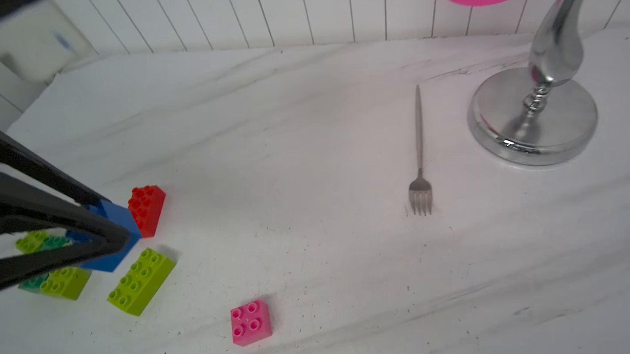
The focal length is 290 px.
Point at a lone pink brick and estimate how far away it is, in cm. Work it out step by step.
Location: (250, 322)
Edges: (231, 325), (270, 320)
Size in the image = √((270 − 231)² + (325 − 320)²) = 39 px
True size ≈ 3.8 cm
Depth = focal length × true size / size in the image = 290 × 3.8 / 39 = 28.3 cm
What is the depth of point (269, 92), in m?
0.488
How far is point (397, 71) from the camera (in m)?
0.474
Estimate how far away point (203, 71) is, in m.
0.541
